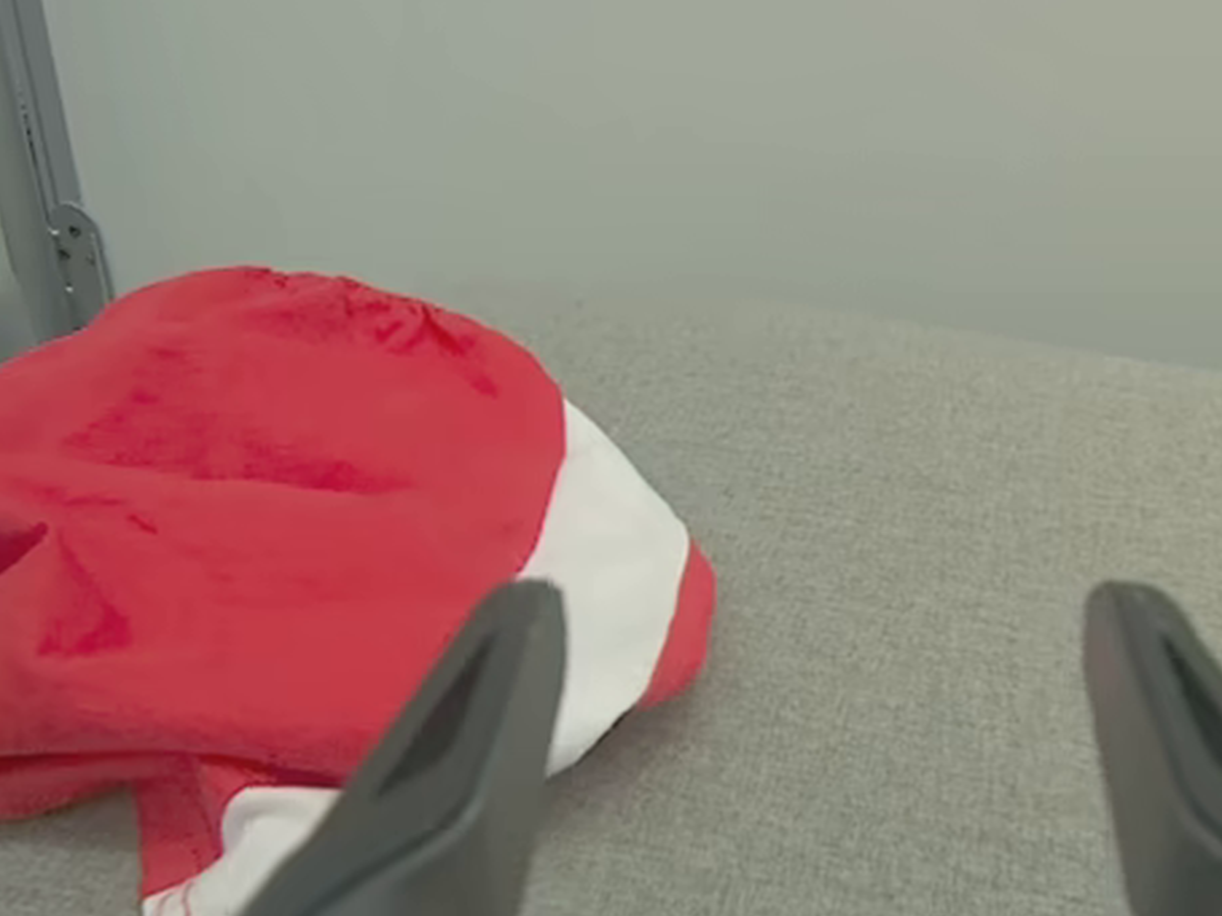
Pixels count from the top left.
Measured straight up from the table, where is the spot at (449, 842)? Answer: Approx. 14.0 cm.
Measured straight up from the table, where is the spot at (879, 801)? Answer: Approx. 0.0 cm.
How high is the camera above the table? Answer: Approx. 20.4 cm.
